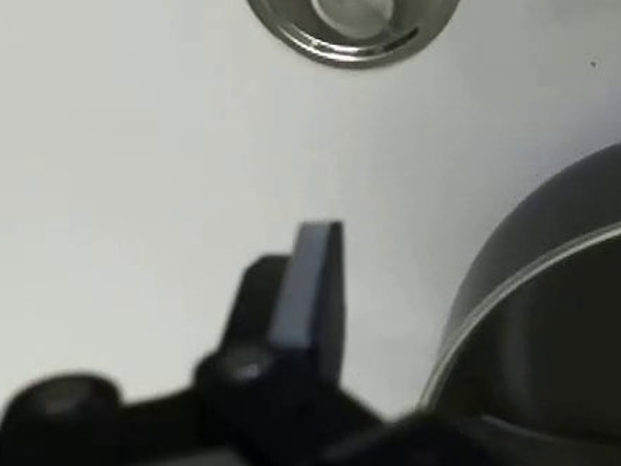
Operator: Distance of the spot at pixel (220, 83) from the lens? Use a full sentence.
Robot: The estimated depth of the spot at pixel (220, 83) from the camera is 482 mm.
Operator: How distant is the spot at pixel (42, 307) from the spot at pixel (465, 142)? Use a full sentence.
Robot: From the spot at pixel (465, 142) to the spot at pixel (42, 307) it is 252 mm.
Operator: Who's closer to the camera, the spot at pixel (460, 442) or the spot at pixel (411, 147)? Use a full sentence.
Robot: Depth-wise, of the spot at pixel (460, 442) and the spot at pixel (411, 147), the nearer is the spot at pixel (460, 442).
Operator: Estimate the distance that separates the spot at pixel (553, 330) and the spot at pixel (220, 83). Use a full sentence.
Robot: A string stretched from the spot at pixel (553, 330) to the spot at pixel (220, 83) would measure 190 mm.
